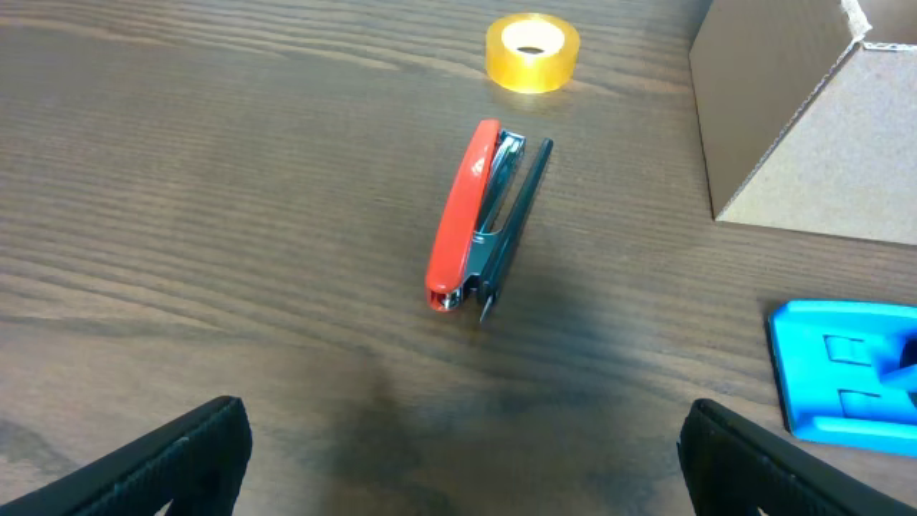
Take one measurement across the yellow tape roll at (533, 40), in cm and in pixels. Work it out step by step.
Real size ≈ 5.2 cm
Edge pixels: (486, 53), (576, 53)
Apparent size = 576 - 486 = 90 px
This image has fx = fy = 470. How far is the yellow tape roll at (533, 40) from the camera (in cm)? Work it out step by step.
Distance = focal length · real size / apparent size = 470 · 5.2 / 90 = 27.2 cm
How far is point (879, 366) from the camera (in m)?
0.179
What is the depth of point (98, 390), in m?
0.184
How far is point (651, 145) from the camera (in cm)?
25.4
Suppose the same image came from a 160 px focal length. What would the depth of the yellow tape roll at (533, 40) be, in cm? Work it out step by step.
Distance = focal length · real size / apparent size = 160 · 5.2 / 90 = 9.2 cm
